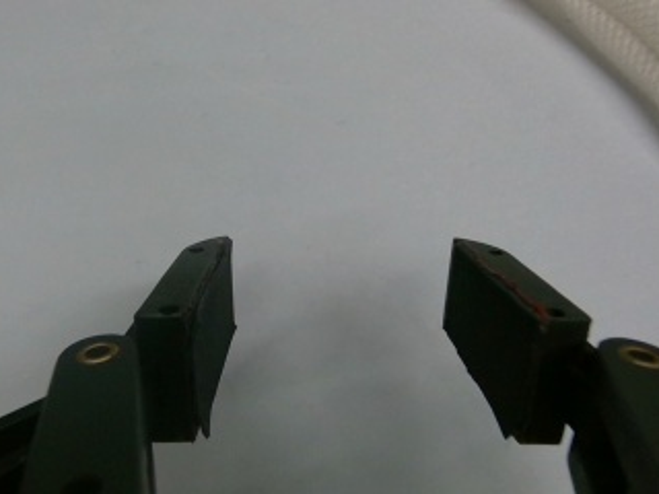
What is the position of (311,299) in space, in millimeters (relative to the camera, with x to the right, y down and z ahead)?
(-5, 15, 130)

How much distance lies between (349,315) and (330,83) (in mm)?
103

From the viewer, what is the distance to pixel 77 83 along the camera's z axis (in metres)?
0.164

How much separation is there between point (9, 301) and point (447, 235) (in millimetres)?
134

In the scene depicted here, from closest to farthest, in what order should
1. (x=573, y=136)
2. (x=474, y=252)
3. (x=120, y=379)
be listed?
(x=120, y=379)
(x=474, y=252)
(x=573, y=136)

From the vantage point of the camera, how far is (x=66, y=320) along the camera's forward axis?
0.385 ft

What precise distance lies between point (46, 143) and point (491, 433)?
16.8cm

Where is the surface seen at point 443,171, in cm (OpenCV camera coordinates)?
(4.1, -2.7, 16.6)

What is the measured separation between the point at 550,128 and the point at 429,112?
5.2cm

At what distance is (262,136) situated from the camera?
162 mm

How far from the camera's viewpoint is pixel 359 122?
173 mm

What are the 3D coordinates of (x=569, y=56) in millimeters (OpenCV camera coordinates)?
(115, -92, 223)

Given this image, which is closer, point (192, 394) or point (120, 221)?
point (192, 394)

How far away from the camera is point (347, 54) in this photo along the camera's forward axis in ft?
0.645

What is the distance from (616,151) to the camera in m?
0.189

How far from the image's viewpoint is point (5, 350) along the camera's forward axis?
110mm

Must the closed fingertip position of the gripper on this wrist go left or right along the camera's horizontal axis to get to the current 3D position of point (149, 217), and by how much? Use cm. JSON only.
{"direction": "left", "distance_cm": 6.0}

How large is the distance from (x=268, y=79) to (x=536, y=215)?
0.375 feet

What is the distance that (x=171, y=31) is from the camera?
18.8 cm

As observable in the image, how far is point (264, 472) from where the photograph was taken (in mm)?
106

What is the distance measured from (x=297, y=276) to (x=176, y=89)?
93mm

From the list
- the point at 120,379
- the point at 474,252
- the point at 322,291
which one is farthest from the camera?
the point at 322,291

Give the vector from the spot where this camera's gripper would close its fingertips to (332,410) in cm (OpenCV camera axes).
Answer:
(-0.2, 3.6, 0.3)

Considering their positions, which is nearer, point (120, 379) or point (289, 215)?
point (120, 379)

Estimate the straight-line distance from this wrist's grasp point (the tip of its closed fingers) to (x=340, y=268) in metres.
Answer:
0.024

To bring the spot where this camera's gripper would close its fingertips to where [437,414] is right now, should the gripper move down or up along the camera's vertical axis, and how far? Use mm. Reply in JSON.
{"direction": "down", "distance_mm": 38}

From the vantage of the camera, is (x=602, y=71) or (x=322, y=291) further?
(x=602, y=71)
